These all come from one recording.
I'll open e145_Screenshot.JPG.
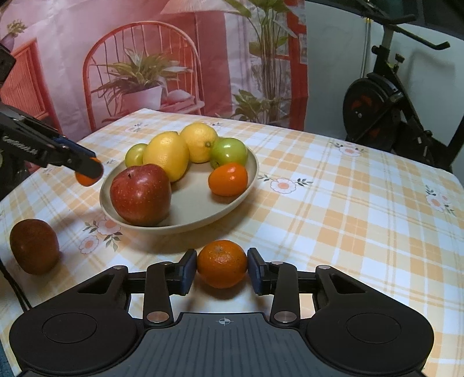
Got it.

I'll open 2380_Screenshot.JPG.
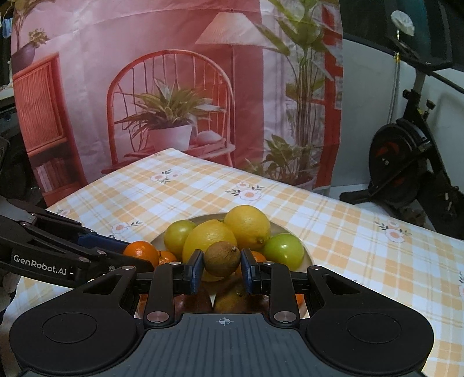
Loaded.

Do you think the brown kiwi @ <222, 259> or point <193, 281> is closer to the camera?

Point <193, 281>.

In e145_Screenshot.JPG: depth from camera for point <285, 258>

Approx. 17.6 centimeters.

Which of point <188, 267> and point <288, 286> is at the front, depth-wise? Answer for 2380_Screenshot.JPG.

Point <288, 286>.

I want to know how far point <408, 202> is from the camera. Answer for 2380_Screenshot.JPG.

Approx. 85.1 centimeters.

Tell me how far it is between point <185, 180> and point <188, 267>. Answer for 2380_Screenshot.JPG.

Approx. 35.8 centimeters.

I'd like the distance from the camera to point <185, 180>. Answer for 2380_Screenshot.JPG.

Approx. 45.2 centimeters.

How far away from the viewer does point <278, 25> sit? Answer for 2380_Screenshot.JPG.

Approx. 53.6 centimeters.

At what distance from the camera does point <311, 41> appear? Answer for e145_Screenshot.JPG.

Approx. 97.0 centimeters.

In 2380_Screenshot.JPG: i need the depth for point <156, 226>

Approx. 32.3 centimeters.

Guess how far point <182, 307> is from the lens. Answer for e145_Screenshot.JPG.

Approx. 15.0 centimeters.

